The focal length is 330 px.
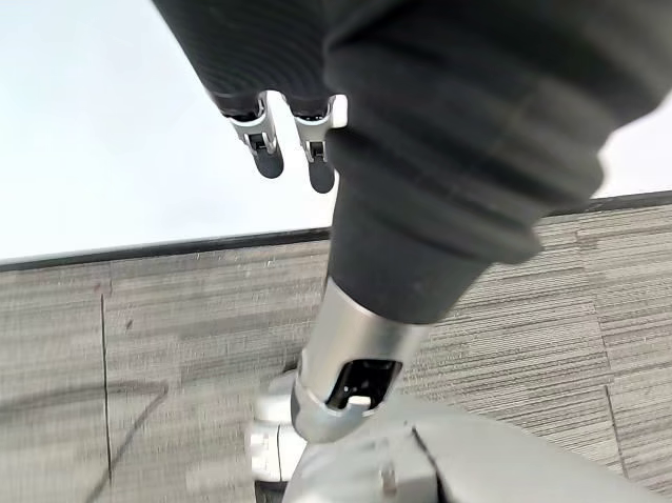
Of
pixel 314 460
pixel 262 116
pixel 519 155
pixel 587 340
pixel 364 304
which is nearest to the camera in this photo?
pixel 519 155

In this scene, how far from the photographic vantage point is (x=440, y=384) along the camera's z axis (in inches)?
22.94

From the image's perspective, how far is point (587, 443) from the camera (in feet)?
1.882

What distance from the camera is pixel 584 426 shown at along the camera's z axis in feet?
1.910

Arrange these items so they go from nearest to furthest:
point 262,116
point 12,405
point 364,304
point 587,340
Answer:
point 364,304, point 262,116, point 12,405, point 587,340

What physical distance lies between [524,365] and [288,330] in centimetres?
44.8

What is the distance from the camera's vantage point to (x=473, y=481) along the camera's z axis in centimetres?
12.4

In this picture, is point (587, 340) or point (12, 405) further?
point (587, 340)

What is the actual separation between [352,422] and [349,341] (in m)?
0.032

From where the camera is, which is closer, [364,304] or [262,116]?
[364,304]

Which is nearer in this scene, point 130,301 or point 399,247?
point 399,247

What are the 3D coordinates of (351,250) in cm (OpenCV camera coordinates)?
(0.3, 0.0, 6.6)

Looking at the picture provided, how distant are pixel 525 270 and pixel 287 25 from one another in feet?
2.363

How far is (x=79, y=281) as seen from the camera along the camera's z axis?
56.6 cm

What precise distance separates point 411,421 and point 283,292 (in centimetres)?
45.0

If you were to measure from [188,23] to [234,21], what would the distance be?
1.0 centimetres

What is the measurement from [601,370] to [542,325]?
14.0 centimetres

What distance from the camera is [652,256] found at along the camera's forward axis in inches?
27.47

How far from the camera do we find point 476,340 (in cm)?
61.1

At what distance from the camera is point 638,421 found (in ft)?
1.947

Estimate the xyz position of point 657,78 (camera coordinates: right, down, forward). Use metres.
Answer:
(0.040, -0.022, 0.041)

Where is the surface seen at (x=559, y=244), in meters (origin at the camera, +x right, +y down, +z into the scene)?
(0.470, -0.014, 0.685)

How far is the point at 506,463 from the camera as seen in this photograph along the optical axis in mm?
131
